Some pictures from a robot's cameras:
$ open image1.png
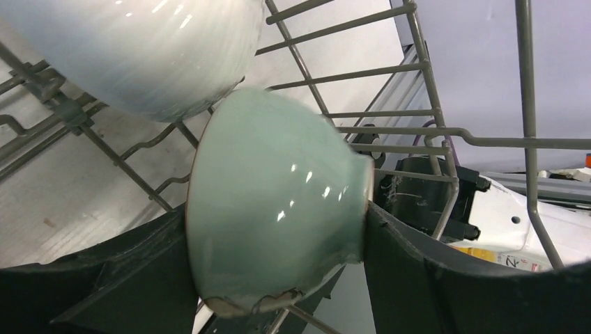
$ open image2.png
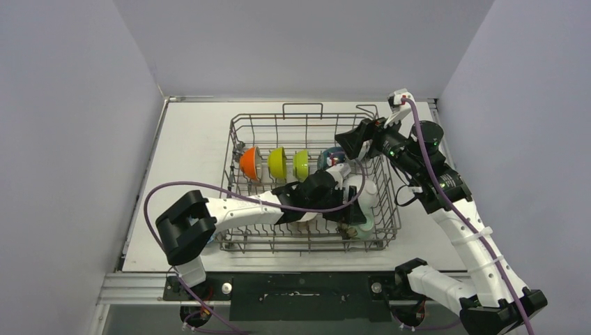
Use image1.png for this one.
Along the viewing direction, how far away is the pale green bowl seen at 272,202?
106 mm

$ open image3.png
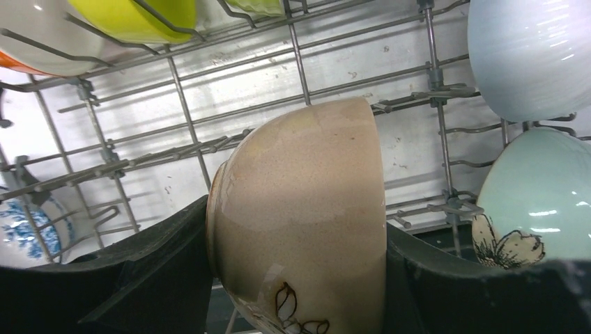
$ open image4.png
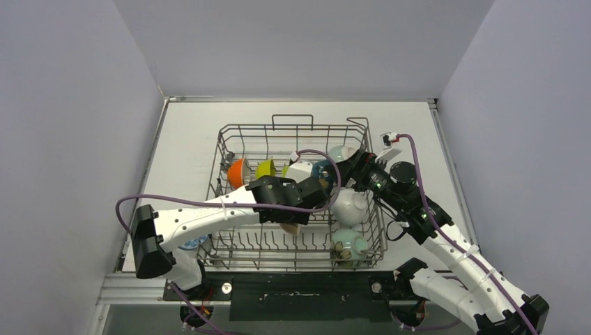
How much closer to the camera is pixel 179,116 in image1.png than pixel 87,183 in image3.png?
204 mm

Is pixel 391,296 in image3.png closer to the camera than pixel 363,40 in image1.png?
yes

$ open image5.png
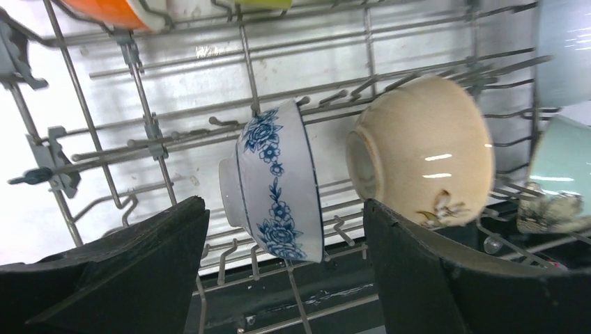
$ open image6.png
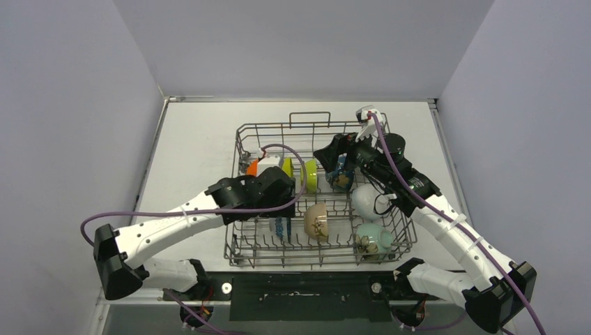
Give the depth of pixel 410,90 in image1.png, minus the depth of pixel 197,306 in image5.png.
169 mm

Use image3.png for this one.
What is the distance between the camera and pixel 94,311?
57 mm

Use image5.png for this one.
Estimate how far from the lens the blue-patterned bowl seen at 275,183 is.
168 mm

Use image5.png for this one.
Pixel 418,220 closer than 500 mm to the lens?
yes

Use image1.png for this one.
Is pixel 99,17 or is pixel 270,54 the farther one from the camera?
pixel 270,54

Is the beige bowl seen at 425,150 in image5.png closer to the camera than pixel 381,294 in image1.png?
no

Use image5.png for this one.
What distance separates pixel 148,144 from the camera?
246 mm

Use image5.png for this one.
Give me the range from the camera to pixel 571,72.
227 mm

